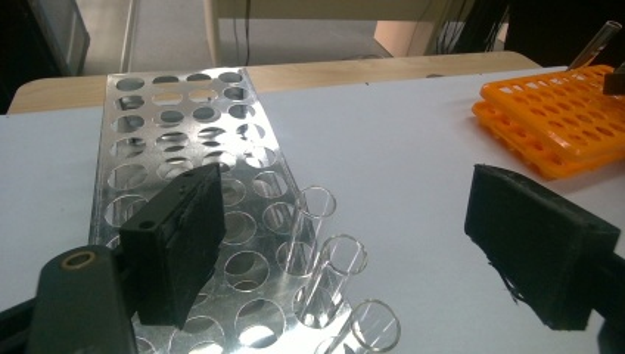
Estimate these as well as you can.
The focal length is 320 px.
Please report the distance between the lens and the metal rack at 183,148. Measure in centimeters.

Roughly 18.8 cm.

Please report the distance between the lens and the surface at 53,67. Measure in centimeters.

Roughly 114.4 cm.

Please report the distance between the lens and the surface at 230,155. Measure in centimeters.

Roughly 18.9 cm.

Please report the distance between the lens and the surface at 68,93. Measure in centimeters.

Roughly 36.2 cm.

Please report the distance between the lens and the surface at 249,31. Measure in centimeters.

Roughly 210.7 cm.

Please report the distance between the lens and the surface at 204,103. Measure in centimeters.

Roughly 22.1 cm.

